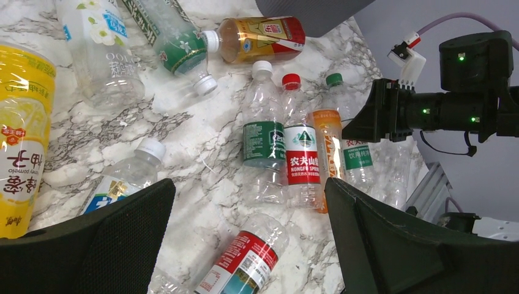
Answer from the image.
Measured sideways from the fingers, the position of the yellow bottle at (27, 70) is 19.9 cm left.
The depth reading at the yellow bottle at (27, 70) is 23.3 cm.
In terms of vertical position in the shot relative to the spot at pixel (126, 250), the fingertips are further up.
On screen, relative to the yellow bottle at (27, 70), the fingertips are lower.
